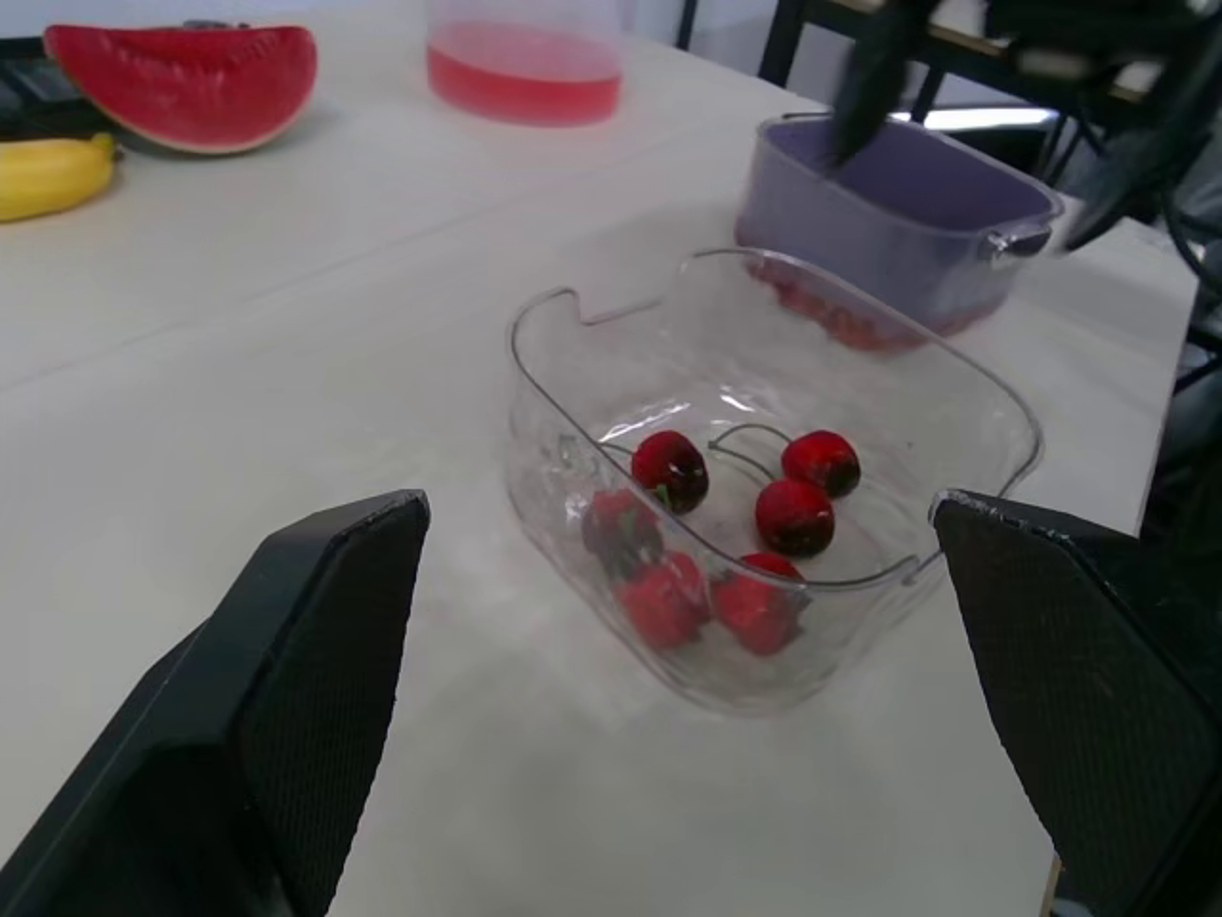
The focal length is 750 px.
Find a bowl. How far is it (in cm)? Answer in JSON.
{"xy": [707, 362], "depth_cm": 35.8}
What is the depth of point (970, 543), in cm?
9.4
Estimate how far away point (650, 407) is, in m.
0.333
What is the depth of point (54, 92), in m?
0.416
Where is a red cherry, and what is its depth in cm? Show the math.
Position in the image: (669, 467)
Endpoints: (643, 441), (701, 499)
Span in the image = sqrt((701 - 643)**2 + (499 - 441)**2) = 82 px
Physical span ~ 3.1 cm
Distance = focal length * physical span / span in the image = 750 * 3.1 / 82 = 28.4 cm
